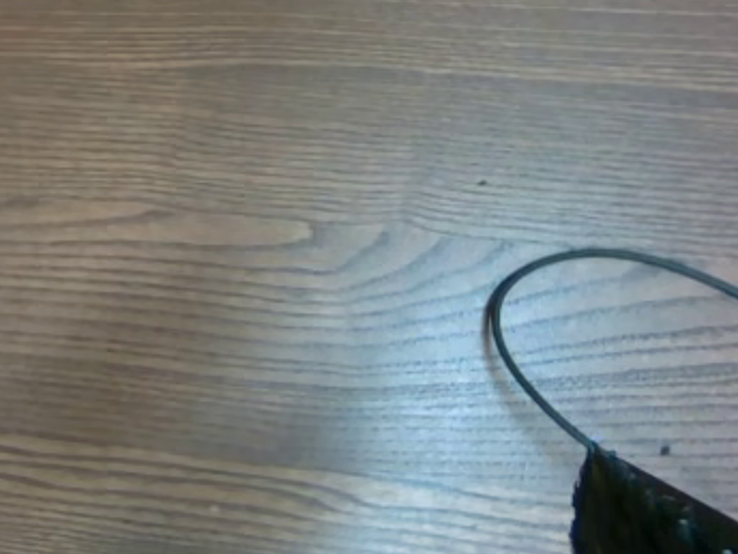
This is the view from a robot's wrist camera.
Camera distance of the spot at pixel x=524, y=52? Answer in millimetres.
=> 390 millimetres
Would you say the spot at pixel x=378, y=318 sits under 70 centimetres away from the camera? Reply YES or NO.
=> YES
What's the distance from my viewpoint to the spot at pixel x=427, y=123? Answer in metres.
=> 0.378 metres
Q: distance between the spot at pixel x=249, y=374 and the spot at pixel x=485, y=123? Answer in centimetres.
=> 18.0 centimetres
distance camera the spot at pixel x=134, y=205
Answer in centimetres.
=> 35.4 centimetres
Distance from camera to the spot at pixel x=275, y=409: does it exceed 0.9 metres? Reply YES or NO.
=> NO
